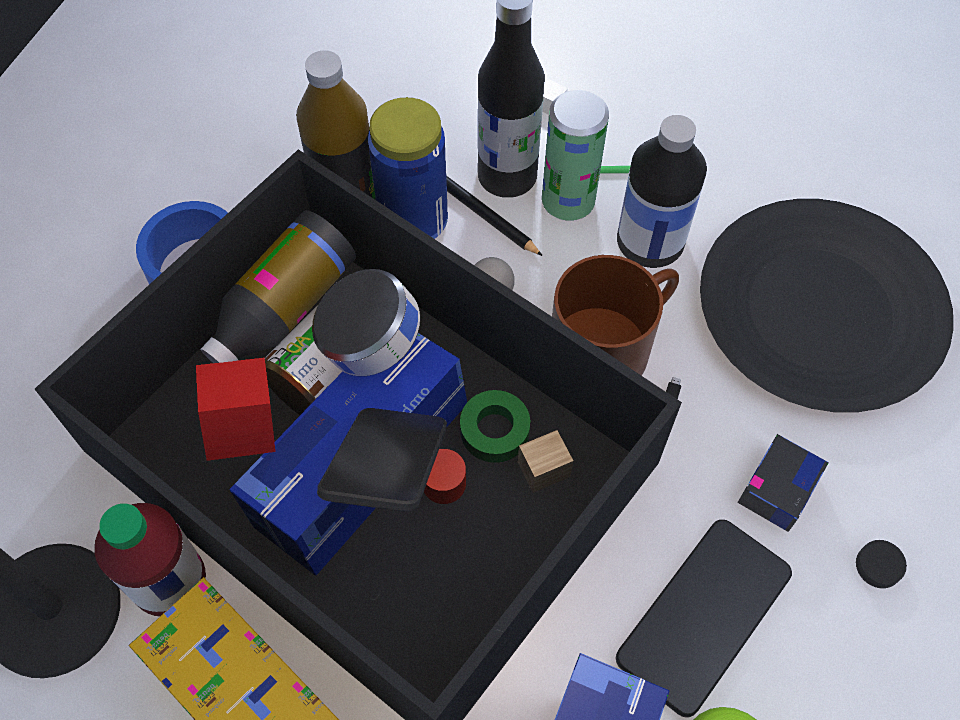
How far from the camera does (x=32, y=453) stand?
93.9 centimetres

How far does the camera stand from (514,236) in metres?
1.037

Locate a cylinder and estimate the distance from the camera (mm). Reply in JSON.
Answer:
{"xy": [446, 478], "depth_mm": 893}

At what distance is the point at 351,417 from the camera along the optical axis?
0.869 meters

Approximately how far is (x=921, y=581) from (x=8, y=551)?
755mm

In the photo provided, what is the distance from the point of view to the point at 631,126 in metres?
1.116

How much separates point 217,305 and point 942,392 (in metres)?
0.655

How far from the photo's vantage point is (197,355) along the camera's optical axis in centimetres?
98.3

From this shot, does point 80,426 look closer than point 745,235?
Yes

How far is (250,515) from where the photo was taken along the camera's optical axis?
2.844ft

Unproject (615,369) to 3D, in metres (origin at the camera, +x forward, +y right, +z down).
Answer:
(0.845, 0.106, 0.007)

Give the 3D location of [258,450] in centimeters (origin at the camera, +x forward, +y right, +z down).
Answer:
(85.3, -17.5, 7.1)

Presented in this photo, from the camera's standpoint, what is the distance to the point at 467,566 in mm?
889

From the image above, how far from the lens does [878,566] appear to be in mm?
881

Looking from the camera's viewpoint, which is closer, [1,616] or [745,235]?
[1,616]

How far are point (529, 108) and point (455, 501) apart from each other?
0.354m

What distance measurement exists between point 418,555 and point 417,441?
128 mm

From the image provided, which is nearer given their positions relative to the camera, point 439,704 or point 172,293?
point 439,704

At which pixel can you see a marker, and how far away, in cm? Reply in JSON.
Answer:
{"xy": [491, 216], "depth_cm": 104.7}
